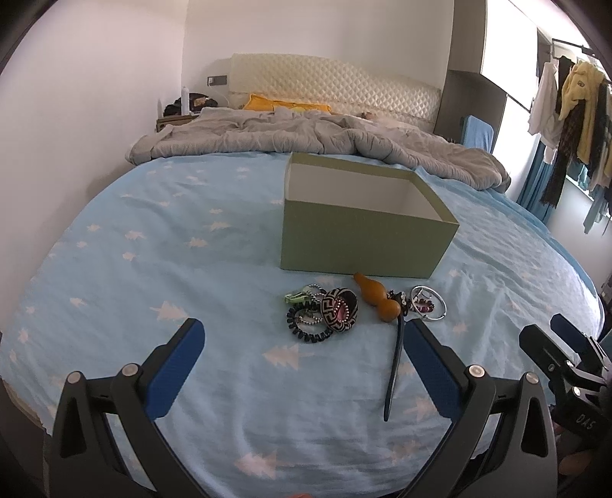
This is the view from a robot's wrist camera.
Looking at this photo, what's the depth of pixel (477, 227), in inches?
20.1 inches

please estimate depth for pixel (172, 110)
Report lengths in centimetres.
129.2 centimetres

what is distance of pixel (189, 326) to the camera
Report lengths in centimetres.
9.2 centimetres

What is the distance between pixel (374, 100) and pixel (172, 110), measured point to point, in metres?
1.517 metres

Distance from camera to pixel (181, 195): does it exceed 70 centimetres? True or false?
false

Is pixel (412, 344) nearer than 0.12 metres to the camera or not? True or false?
true

